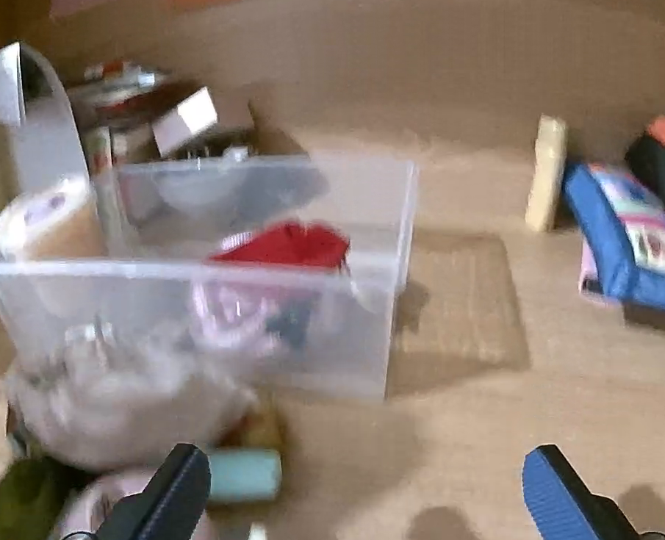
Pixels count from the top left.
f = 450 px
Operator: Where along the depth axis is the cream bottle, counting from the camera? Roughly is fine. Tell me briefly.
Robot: The scene depth at the cream bottle is 344 millimetres.
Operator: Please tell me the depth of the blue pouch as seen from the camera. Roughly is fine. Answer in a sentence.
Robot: In this image, the depth of the blue pouch is roughly 230 millimetres.
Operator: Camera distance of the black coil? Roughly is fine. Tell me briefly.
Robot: The camera can't see the black coil from here.
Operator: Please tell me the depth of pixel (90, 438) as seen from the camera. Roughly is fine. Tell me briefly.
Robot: Pixel (90, 438) lies at roughly 141 millimetres from the camera.
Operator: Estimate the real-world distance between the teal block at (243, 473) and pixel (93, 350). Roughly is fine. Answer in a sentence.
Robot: The segment joining the teal block at (243, 473) and pixel (93, 350) has a length of 77 millimetres.
